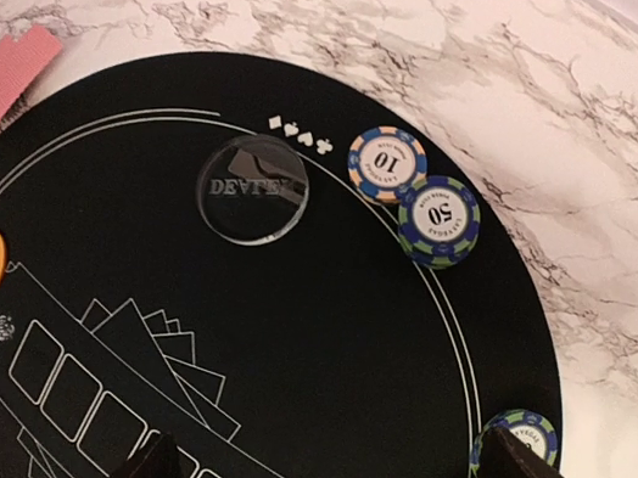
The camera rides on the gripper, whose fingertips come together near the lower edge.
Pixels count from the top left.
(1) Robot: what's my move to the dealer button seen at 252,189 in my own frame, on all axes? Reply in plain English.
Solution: 39 millimeters to the left, 20 millimeters up and 147 millimeters forward, gripper frame.
